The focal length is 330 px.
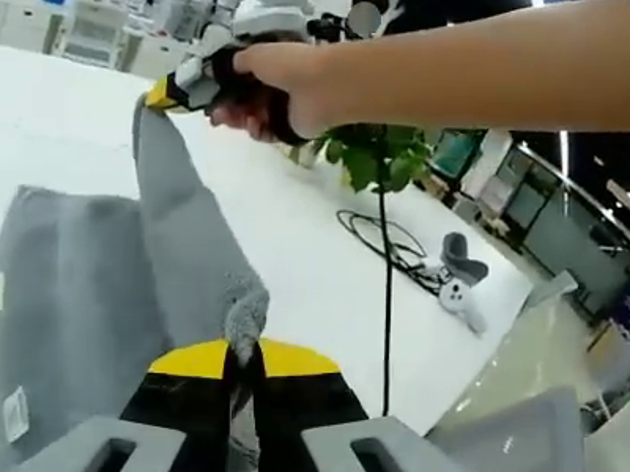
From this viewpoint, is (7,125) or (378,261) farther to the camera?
(378,261)

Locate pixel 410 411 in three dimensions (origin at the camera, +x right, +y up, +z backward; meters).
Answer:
(0.121, -0.212, -0.352)

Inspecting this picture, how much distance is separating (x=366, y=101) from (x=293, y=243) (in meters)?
0.354

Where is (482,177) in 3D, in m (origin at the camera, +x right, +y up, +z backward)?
(3.409, 1.050, -6.054)

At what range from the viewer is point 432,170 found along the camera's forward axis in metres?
1.890

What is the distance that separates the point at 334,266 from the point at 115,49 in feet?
8.243

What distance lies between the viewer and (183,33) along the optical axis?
2727 mm

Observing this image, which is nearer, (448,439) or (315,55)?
(315,55)

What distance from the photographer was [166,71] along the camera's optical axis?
228.4cm

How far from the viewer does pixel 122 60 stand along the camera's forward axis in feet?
6.686

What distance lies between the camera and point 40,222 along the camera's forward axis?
0.265 meters

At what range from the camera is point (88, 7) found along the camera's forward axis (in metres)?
1.643

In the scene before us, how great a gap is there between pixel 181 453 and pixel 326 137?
0.784 meters

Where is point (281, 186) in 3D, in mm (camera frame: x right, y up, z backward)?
(-74, 109, -730)

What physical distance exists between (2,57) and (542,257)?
25.210 ft

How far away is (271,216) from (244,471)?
1.442ft

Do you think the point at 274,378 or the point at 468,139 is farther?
the point at 468,139

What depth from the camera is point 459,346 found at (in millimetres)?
543

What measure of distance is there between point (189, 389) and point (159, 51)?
2811mm

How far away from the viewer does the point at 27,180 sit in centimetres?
29.3

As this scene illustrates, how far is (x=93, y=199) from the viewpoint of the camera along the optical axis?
344 mm

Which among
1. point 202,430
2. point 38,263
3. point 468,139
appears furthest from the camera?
point 468,139

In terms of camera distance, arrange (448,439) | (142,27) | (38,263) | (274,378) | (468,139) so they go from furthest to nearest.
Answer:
(142,27)
(468,139)
(448,439)
(38,263)
(274,378)
